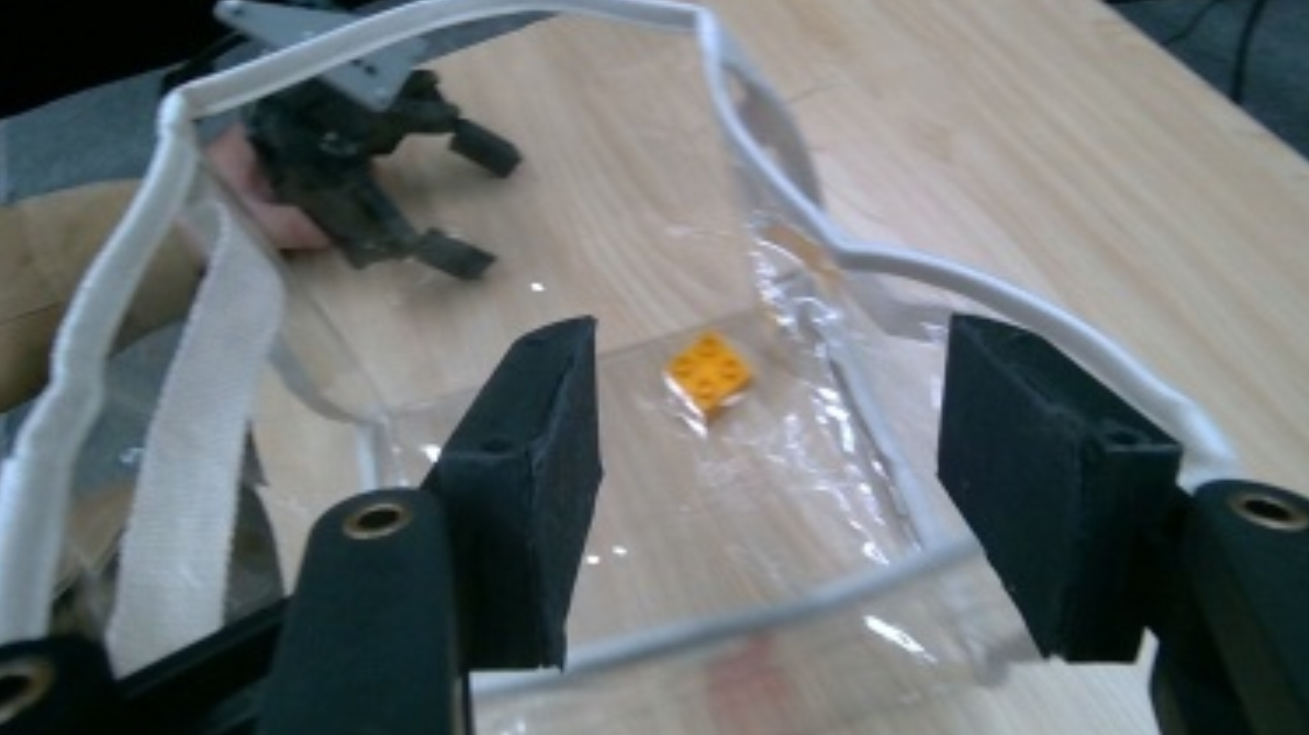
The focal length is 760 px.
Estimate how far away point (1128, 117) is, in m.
0.473
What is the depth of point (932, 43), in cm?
51.4
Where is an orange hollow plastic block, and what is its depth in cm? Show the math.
Position in the image: (708, 372)
Edges: (682, 395), (732, 351)
Apparent size = √((732 - 682)² + (395 - 351)²) = 67 px
Real size ≈ 3.3 cm
Distance = focal length × real size / apparent size = 760 × 3.3 / 67 = 37.4 cm
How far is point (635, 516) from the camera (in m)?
0.354
